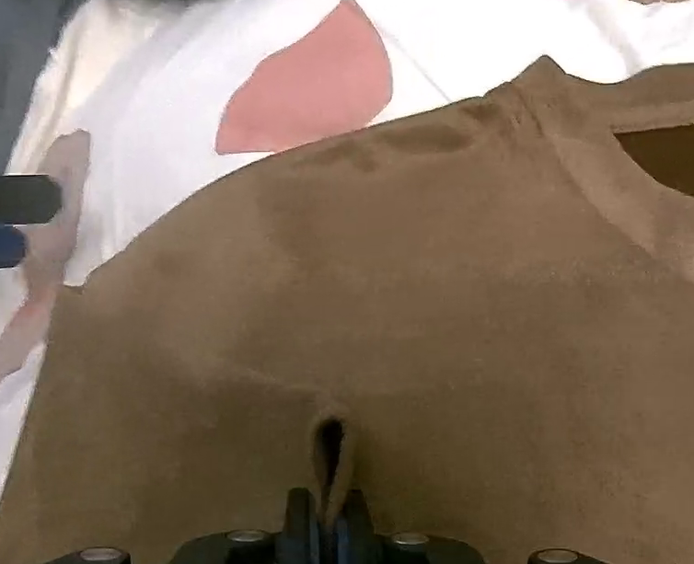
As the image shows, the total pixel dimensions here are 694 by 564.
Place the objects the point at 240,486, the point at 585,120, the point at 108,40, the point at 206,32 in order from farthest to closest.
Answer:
the point at 108,40 → the point at 206,32 → the point at 585,120 → the point at 240,486

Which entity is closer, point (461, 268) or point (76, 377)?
point (461, 268)

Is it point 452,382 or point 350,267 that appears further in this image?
point 350,267

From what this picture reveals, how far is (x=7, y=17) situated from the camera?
14.08 inches

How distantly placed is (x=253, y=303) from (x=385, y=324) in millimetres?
47

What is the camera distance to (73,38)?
0.378 metres

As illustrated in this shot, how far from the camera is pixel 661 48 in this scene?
0.708ft

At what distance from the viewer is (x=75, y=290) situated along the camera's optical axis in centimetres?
25.9

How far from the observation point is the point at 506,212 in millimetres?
193

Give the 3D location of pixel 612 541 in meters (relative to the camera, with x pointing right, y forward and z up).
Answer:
(0.056, 0.128, -0.053)

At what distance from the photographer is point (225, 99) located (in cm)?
26.2

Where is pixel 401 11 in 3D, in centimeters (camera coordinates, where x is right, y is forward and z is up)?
(2.1, 24.4, 10.2)

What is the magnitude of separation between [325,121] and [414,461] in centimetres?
13.2

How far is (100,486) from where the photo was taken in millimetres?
191

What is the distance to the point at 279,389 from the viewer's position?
18.4cm

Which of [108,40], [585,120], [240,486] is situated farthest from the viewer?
[108,40]

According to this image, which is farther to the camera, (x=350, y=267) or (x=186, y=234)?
(x=186, y=234)

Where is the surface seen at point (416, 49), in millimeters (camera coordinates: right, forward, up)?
(25, 239, 85)

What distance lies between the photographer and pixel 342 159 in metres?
0.229

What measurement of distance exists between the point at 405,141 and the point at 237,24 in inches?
4.22

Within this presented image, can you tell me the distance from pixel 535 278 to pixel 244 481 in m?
0.092

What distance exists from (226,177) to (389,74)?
0.228 feet

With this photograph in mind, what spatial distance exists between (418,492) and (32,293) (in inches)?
10.84
